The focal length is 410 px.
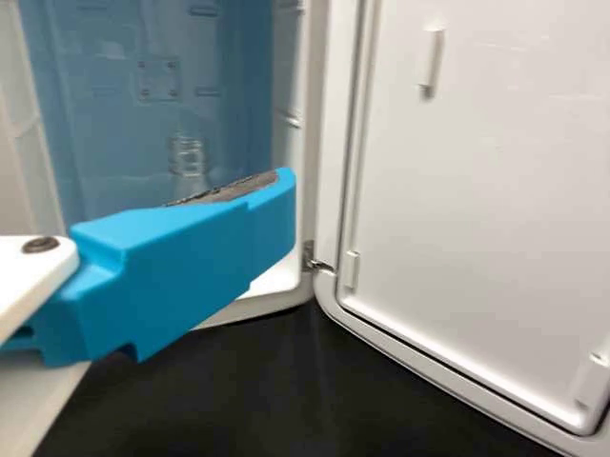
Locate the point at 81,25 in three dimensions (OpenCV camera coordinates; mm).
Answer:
(-228, -212, 435)

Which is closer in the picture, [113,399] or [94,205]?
[113,399]

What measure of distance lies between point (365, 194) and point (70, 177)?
1.145 ft

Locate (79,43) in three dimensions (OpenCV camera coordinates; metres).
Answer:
(-0.233, -0.195, 0.440)

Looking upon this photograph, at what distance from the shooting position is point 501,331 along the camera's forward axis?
0.283 meters

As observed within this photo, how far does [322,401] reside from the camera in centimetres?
32.2

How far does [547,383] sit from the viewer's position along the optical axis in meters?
0.270

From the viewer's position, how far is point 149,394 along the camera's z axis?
12.89 inches

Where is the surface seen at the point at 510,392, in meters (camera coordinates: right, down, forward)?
(0.143, 0.112, 0.287)

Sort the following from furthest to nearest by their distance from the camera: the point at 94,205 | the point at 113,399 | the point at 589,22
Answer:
the point at 94,205, the point at 113,399, the point at 589,22

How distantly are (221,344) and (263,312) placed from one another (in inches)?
2.14

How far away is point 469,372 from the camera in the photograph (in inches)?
12.01

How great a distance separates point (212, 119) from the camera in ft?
1.699

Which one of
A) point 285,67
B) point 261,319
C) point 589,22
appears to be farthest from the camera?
point 261,319

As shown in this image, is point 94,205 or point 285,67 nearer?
point 285,67

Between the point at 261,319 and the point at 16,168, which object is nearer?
the point at 16,168

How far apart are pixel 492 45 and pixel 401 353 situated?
9.25 inches

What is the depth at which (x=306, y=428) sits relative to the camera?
0.300 m

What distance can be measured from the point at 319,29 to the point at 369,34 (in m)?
0.046

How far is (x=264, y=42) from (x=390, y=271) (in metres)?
0.262

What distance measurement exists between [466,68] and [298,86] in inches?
5.48

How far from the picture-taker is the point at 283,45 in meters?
0.363

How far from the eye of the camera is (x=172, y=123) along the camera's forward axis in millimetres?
506
